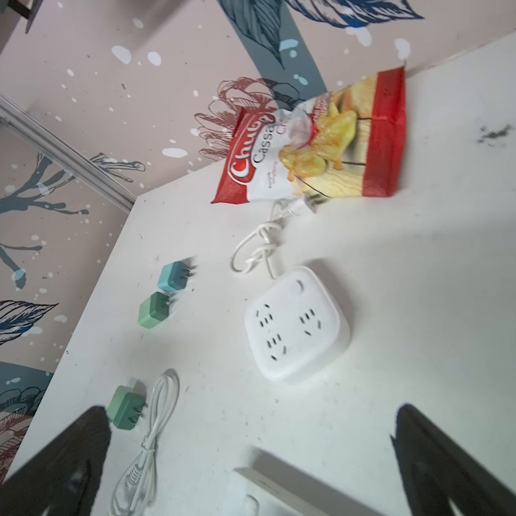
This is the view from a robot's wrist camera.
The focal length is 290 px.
If the camera pans right, does the teal cube-shaped plastic plug seen at (154,308) leave the frame later or earlier than whatever is at the centre right now?
A: later
B: earlier
B

If the gripper closed right now aiming at the white corded plug seen at (300,207), on which side of the gripper, from the camera's view, would the white corded plug seen at (300,207) be left behind, right or left?
A: left
B: right
B

Putting the white corded plug seen at (300,207) and the teal cube-shaped plastic plug seen at (154,308) in a lunchbox without changing their sideways order in the image, on which side does the teal cube-shaped plastic plug seen at (154,308) end up: left or right?
A: right
B: left
B

